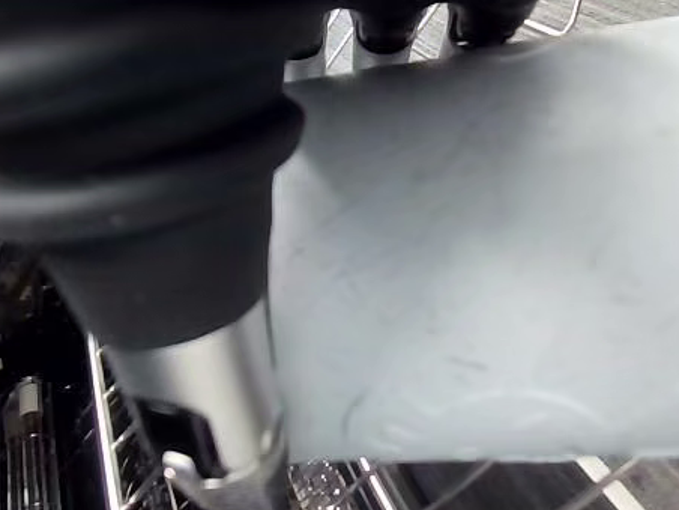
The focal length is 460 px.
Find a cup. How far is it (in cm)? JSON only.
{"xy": [534, 245], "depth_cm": 7.5}
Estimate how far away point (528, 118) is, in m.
0.076
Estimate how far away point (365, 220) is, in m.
0.080
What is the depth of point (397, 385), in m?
0.078
